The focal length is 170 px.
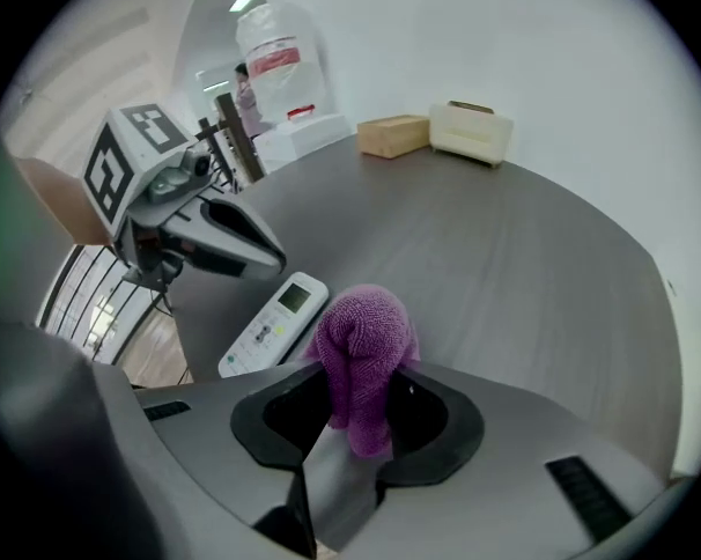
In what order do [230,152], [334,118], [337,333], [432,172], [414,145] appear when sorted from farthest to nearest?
1. [230,152]
2. [334,118]
3. [414,145]
4. [432,172]
5. [337,333]

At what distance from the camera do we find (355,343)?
82 mm

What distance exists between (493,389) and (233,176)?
96.09 inches

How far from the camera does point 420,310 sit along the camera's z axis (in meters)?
0.164

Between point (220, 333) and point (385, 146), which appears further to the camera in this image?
point (385, 146)

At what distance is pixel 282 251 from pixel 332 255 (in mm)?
73

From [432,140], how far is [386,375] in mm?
541

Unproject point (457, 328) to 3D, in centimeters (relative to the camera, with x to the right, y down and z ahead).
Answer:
(10.1, 4.7, 14.8)

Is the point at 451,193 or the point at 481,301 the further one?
the point at 451,193

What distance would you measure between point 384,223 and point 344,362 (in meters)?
0.205

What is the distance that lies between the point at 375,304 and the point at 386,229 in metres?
0.172

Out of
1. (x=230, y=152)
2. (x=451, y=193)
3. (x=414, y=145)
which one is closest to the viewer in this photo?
(x=451, y=193)

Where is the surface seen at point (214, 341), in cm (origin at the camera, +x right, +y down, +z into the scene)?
(-16.3, 7.5, 17.5)

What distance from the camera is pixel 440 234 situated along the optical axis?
0.215 m

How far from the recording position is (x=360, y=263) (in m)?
0.208

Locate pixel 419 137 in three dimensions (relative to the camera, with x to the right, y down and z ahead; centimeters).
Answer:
(18.6, -39.0, 37.2)

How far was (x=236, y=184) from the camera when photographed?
5.433 feet

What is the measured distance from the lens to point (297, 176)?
1.298ft

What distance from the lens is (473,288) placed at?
6.52 inches

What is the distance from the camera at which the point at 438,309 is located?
16.1 cm

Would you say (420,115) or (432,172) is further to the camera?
(420,115)

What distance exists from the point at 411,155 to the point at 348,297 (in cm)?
47.0

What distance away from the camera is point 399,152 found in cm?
37.4
